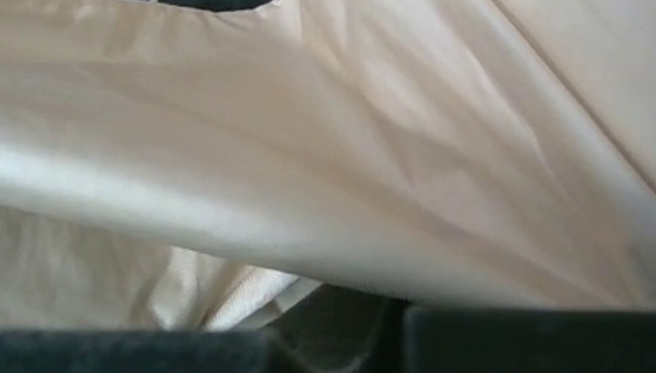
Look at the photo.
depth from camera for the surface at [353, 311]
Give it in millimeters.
87
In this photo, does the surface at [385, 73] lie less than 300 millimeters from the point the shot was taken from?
Yes.
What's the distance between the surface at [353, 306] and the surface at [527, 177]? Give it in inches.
2.4
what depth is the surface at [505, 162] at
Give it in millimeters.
139
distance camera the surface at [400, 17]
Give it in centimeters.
14.9
